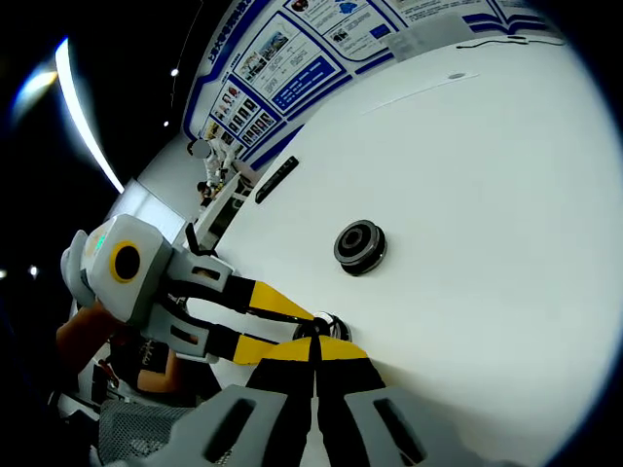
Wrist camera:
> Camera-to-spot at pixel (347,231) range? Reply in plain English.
It's about 173 mm away.
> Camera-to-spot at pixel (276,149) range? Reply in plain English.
It's about 2947 mm away.
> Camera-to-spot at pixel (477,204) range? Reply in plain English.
It's about 115 mm away.
